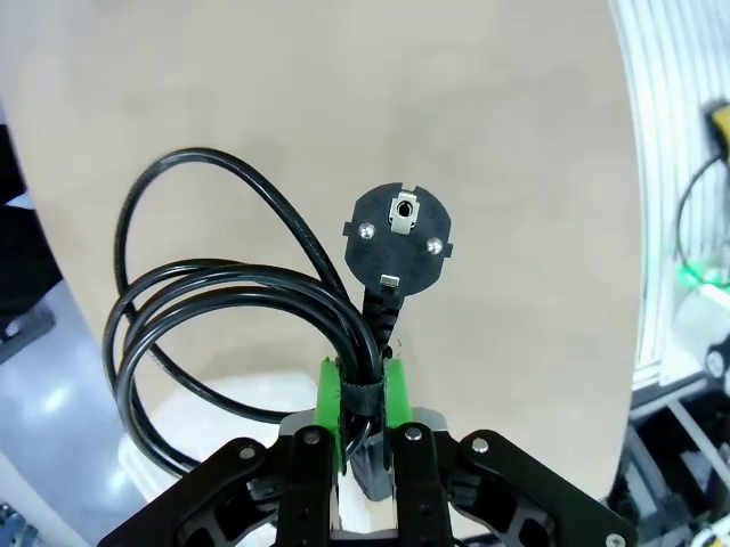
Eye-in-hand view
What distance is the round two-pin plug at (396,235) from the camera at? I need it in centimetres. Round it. about 13 cm
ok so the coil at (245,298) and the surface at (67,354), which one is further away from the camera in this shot the surface at (67,354)
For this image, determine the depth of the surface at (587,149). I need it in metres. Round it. about 0.31 m
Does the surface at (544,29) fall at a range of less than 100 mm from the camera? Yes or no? no
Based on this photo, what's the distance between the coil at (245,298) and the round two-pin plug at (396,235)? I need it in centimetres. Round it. about 5 cm
